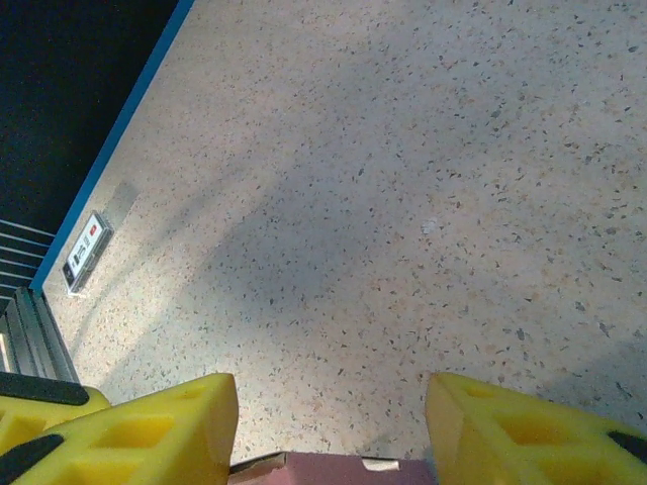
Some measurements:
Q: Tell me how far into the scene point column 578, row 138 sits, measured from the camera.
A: 185 mm
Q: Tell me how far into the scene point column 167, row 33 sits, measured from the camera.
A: 541 mm
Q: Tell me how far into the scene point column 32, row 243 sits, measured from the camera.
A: 570 mm
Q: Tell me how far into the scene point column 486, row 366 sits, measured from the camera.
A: 180 mm
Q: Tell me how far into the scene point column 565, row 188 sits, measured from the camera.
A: 182 mm
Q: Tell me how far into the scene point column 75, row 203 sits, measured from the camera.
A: 573 mm
